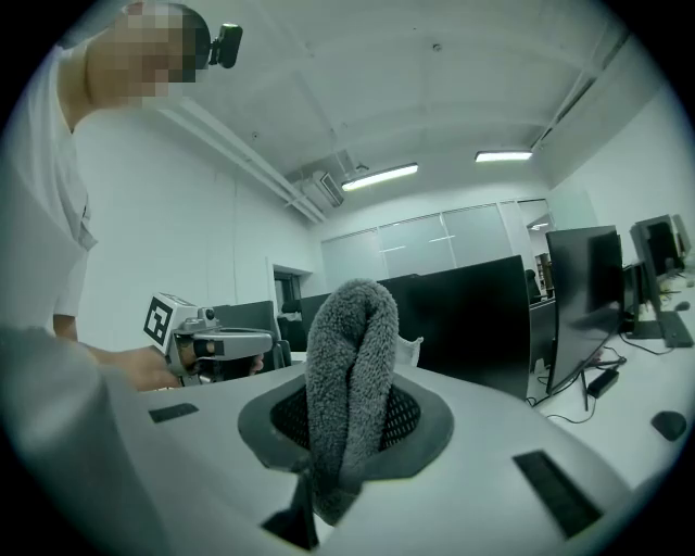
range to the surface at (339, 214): 3.19m.
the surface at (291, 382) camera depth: 0.07m.
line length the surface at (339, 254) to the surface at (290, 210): 1.25m.
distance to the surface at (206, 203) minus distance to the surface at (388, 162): -1.54m.
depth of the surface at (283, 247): 2.51m.
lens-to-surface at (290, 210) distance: 2.84m.
